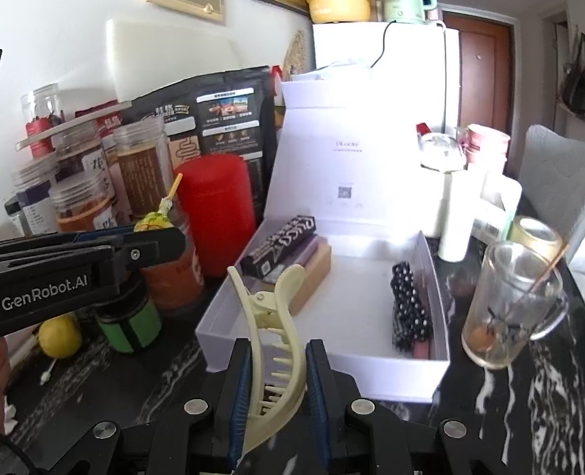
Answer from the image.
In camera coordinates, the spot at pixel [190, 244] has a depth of 34 centimetres.
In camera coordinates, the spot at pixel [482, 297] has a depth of 24 centimetres.
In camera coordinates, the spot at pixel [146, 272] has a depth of 31 centimetres.
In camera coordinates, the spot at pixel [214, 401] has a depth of 7 centimetres.
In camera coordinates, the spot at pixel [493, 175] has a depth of 44 centimetres.
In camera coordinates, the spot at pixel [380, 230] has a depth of 40 centimetres.
